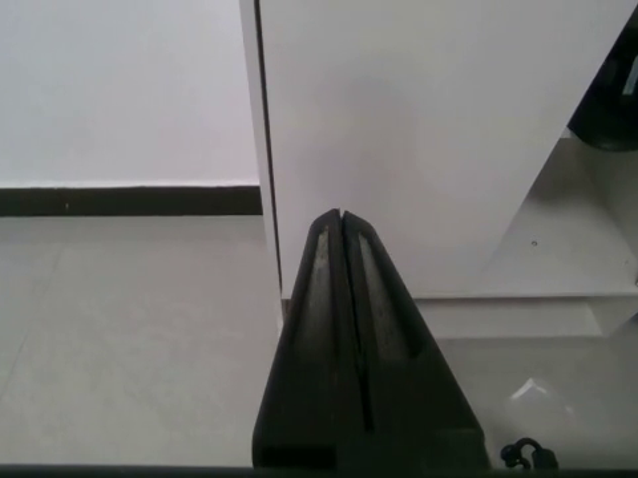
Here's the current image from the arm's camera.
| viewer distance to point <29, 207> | 549 mm. |
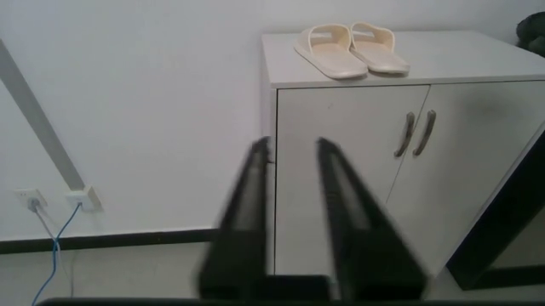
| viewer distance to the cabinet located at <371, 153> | 389 mm. |
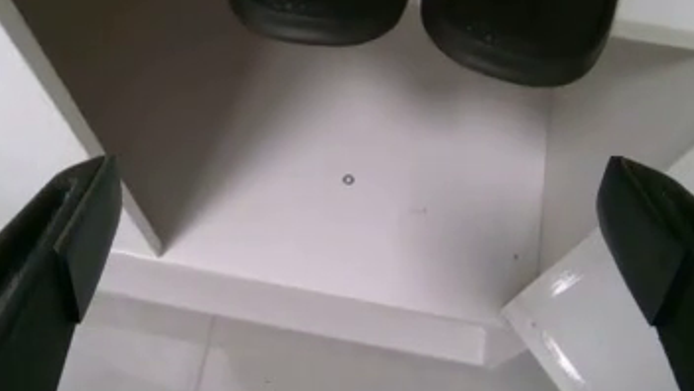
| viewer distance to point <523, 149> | 445 mm. |
